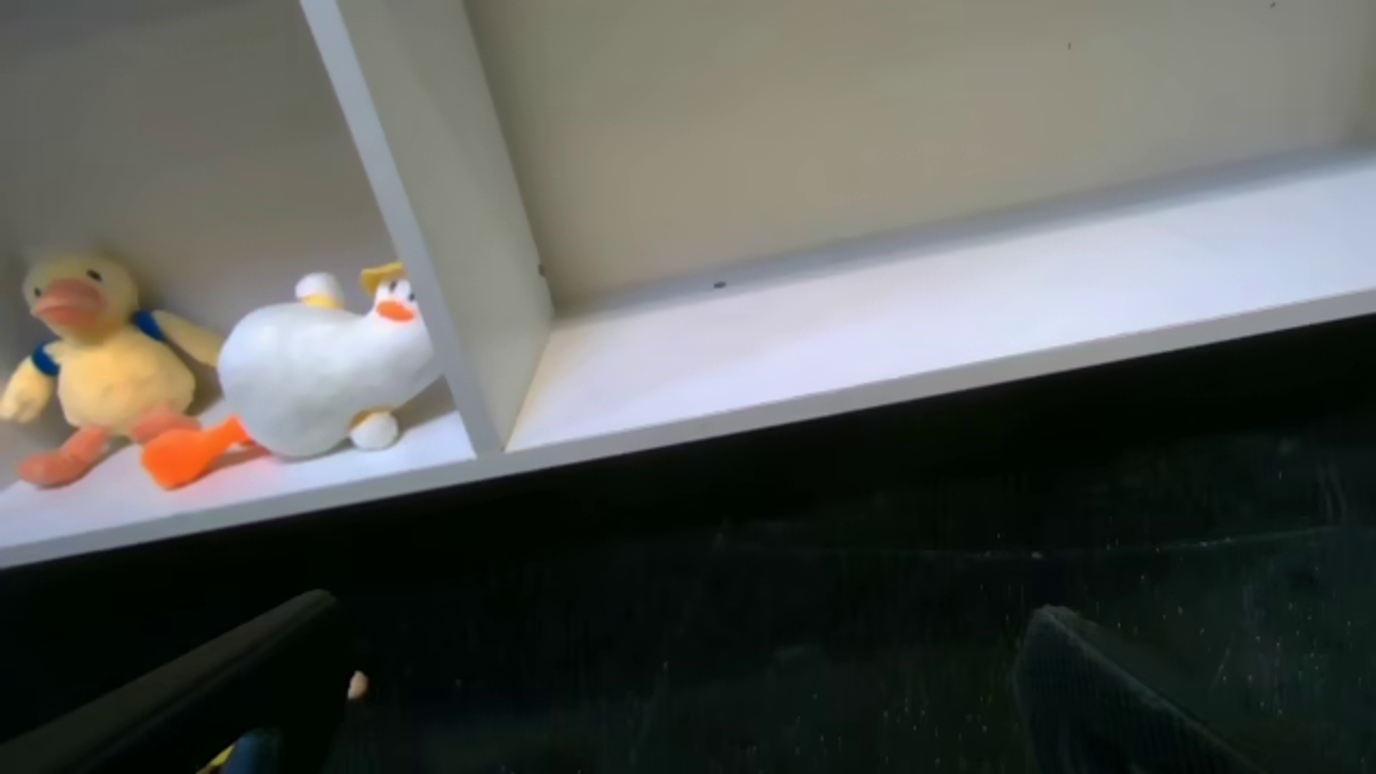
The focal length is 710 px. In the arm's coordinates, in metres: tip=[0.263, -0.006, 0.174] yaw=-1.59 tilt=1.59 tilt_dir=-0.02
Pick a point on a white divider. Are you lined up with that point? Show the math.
White divider: at (431, 216)
Going straight down, the gripper lands: below the image
Offset right in the image ≈ -0.105 m
Offset up in the image ≈ 0.211 m
Image right, in the arm's axes = (cos(yaw), sin(yaw)) = (cos(-1.59), sin(-1.59)) = (-0.019, -1.000)
Image up, in the arm's axes = (-sin(yaw), cos(yaw)) = (1.000, -0.019)
Move = offset right × image right + offset up × image up = -0.105 × (-0.019, -1.000) + 0.211 × (1.000, -0.019) = (0.213, 0.101) m
Target = tip + move = (0.263, -0.006) + (0.213, 0.101) = (0.476, 0.095) m
Distance to move = √(0.213² + 0.101²) = 0.236 m
Lined up (within 0.02 m)? 0.236 ≥ 0.02, so no
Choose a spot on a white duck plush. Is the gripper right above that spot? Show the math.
White duck plush: at (325, 375)
Going straight down, the gripper lands: below the image
Offset right in the image ≈ -0.188 m
Offset up in the image ≈ 0.222 m
Image right, in the arm's axes = (cos(yaw), sin(yaw)) = (cos(-1.59), sin(-1.59)) = (-0.019, -1.000)
Image up, in the arm's axes = (-sin(yaw), cos(yaw)) = (1.000, -0.019)
Move = offset right × image right + offset up × image up = -0.188 × (-0.019, -1.000) + 0.222 × (1.000, -0.019) = (0.226, 0.184) m
Target = tip + move = (0.263, -0.006) + (0.226, 0.184) = (0.489, 0.178) m
Distance to move = √(0.226² + 0.184²) = 0.291 m
Lined up (within 0.02 m)? 0.291 ≥ 0.02, so no
